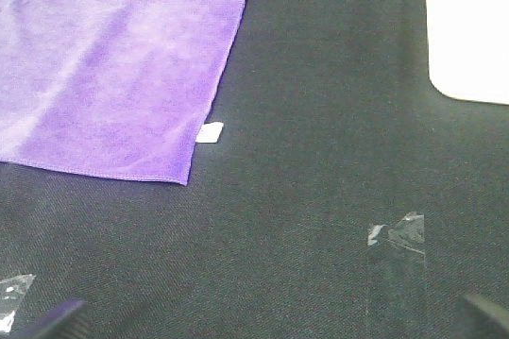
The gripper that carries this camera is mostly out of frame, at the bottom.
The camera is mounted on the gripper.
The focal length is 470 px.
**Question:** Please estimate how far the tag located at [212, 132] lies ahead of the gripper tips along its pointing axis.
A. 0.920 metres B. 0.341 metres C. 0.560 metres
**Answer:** B. 0.341 metres

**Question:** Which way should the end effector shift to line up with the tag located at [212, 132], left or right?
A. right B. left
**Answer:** B. left

